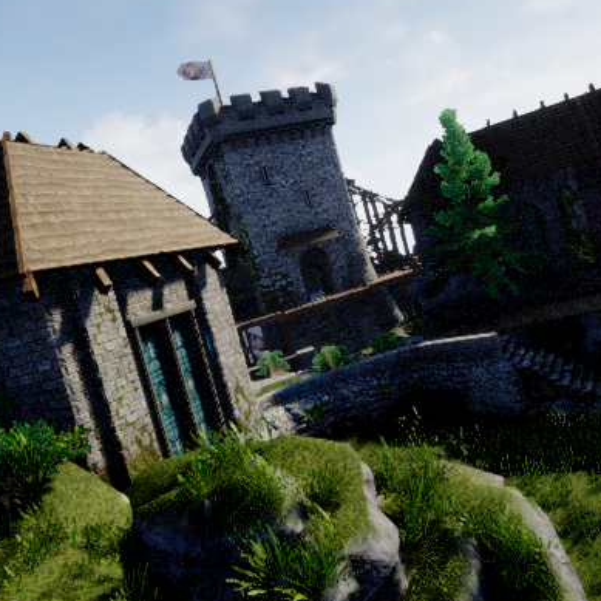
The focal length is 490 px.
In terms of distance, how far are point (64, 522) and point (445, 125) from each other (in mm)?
21477

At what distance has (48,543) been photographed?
7.34 meters

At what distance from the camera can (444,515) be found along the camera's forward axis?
24.4 ft

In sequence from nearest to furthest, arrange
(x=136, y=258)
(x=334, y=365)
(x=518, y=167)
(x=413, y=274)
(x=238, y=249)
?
(x=136, y=258)
(x=238, y=249)
(x=334, y=365)
(x=518, y=167)
(x=413, y=274)

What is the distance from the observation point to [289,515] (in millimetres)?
6397

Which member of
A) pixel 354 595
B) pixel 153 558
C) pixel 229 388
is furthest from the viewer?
pixel 229 388

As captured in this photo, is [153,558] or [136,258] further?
[136,258]

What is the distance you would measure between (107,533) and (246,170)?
3387 cm

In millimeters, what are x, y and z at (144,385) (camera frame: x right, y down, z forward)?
(-3347, 1794, 10667)

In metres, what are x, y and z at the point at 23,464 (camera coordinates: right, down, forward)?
(-4.22, 2.48, 7.66)

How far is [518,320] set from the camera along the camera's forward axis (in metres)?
20.9

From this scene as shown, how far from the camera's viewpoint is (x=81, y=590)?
6733 mm

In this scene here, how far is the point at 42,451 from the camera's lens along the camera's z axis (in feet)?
24.1

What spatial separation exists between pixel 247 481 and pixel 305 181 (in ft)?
117

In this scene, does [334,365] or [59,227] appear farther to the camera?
[334,365]

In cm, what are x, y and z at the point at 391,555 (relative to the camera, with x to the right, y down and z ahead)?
(112, 313, 626)

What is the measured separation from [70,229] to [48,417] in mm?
3596

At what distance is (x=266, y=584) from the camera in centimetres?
610

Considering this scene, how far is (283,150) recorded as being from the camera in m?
39.9

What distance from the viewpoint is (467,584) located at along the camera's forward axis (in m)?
6.58

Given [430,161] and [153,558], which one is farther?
[430,161]

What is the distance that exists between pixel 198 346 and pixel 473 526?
301 inches

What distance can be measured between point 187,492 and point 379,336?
18.5 m
